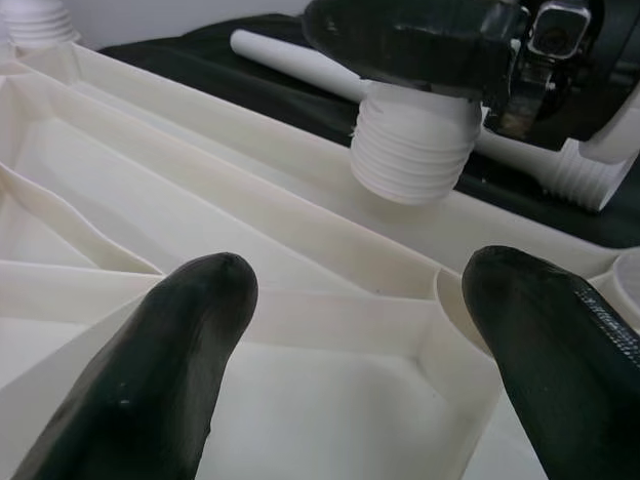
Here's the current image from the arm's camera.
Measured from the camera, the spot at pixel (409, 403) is 5.7 inches away.
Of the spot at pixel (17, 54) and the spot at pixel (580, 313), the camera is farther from the spot at pixel (17, 54).
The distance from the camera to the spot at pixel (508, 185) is 11.0 inches.
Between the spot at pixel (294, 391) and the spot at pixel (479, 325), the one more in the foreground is the spot at pixel (479, 325).
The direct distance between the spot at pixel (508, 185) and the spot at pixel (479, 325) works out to 8.3 inches.
